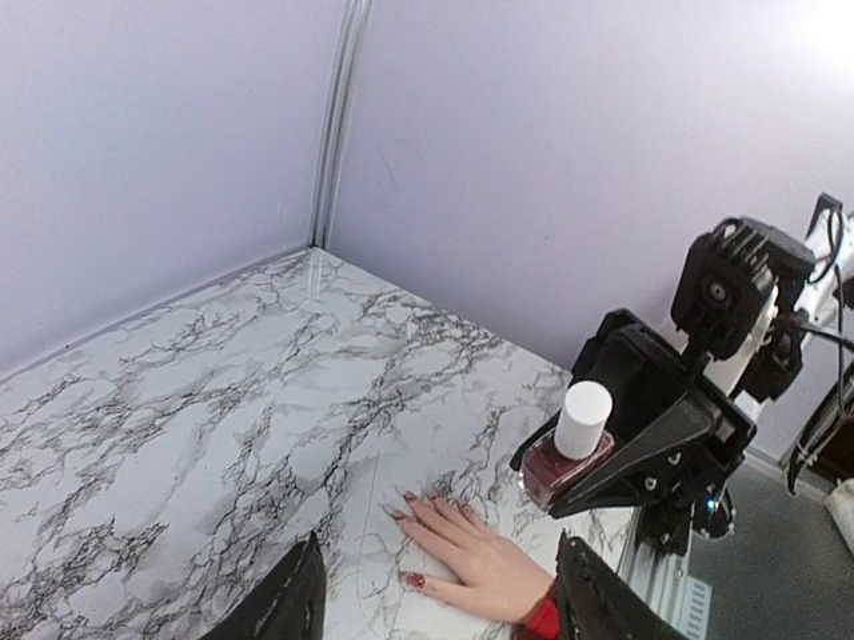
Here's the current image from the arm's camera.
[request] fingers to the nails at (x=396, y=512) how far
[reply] around 33.4 cm
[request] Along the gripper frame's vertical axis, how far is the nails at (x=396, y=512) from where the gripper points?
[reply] down by 23.8 cm
